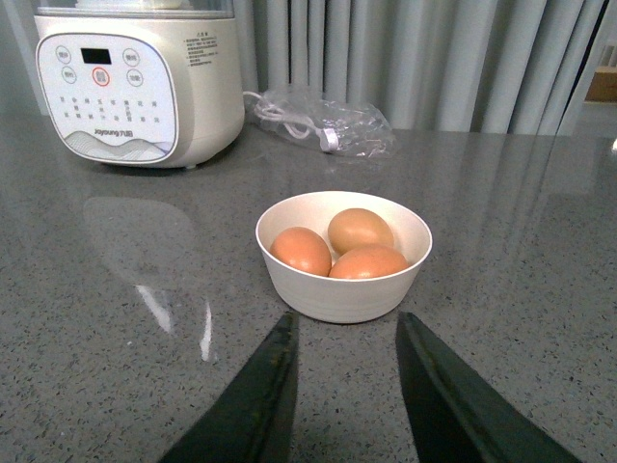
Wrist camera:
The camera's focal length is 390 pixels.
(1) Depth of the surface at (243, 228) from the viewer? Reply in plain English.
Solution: The surface at (243, 228) lies at roughly 35.6 cm from the camera.
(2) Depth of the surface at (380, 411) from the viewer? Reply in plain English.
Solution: The surface at (380, 411) lies at roughly 19.5 cm from the camera.
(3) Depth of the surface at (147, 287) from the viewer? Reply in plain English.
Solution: The surface at (147, 287) lies at roughly 27.8 cm from the camera.
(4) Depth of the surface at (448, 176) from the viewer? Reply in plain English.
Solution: The surface at (448, 176) lies at roughly 48.0 cm from the camera.
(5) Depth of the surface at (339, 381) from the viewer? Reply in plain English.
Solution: The surface at (339, 381) lies at roughly 21.1 cm from the camera.
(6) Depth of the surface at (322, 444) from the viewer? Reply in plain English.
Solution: The surface at (322, 444) lies at roughly 18.1 cm from the camera.
